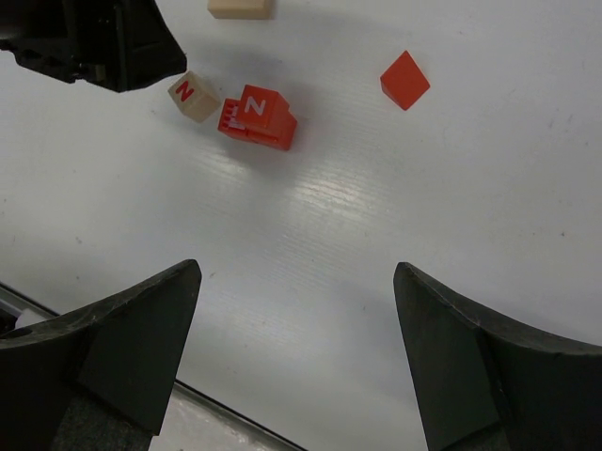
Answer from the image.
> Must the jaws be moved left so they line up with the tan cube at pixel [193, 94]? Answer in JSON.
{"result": true}
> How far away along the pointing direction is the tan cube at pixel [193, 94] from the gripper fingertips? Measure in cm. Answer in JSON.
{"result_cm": 22.1}
